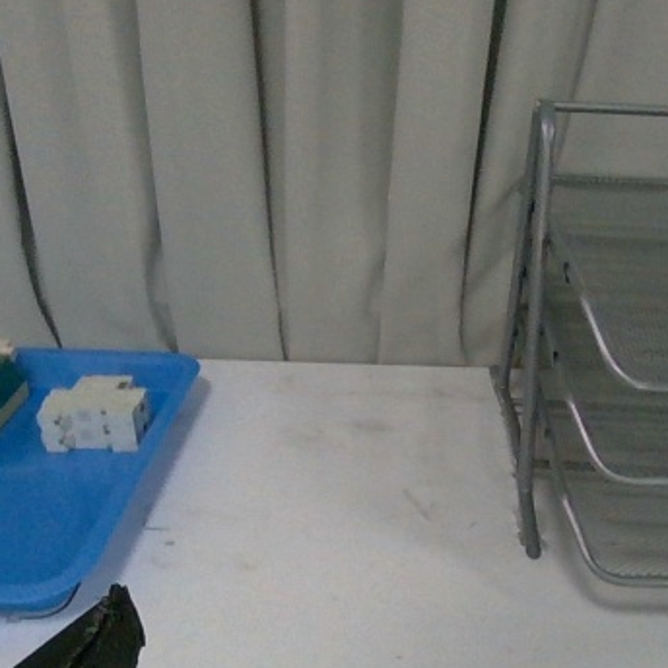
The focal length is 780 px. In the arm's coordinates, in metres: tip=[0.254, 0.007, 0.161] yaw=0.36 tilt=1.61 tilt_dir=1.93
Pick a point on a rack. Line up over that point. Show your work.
Rack: pixel (536, 352)
Going straight down, the gripper lands: below the image
Offset right in the image ≈ 0.108 m
Offset up in the image ≈ 0.415 m
Image right, in the arm's axes = (cos(yaw), sin(yaw)) = (cos(0.36), sin(0.36)) = (0.936, 0.352)
Image up, in the arm's axes = (-sin(yaw), cos(yaw)) = (-0.352, 0.936)
Move = offset right · image right + offset up · image up = 0.108 · (0.936, 0.352) + 0.415 · (-0.352, 0.936) = (-0.045, 0.426) m
Goal = tip + move = (0.254, 0.007) + (-0.045, 0.426) = (0.209, 0.433) m
Distance to move = √((-0.045)² + 0.426²) = 0.428 m
Lined up before the move (within 0.02 m)? 0.428 ≥ 0.02, so no
